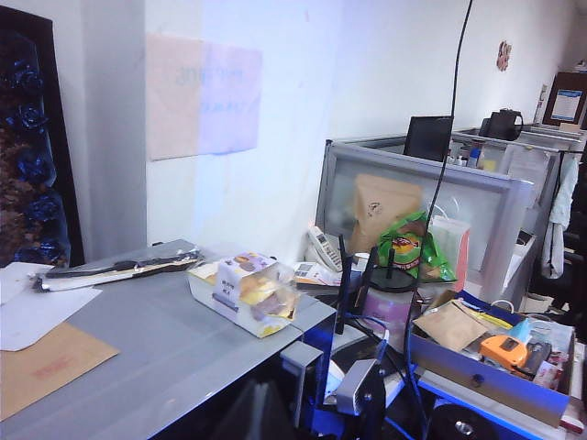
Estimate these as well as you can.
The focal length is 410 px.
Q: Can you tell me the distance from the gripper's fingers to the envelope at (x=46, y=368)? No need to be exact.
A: 38 cm
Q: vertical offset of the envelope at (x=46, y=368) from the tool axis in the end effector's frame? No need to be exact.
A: down: 22 cm
